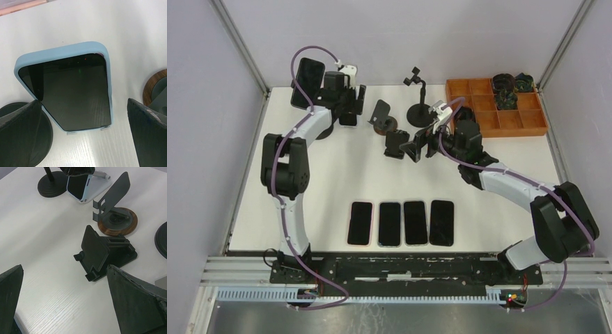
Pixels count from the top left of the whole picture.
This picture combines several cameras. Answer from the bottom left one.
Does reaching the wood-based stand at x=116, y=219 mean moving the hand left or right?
right
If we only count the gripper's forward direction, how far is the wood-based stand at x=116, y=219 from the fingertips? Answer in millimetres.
roughly 205 millimetres
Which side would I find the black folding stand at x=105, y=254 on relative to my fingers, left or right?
right
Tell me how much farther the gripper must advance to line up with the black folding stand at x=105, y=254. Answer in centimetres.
roughly 6.9 centimetres
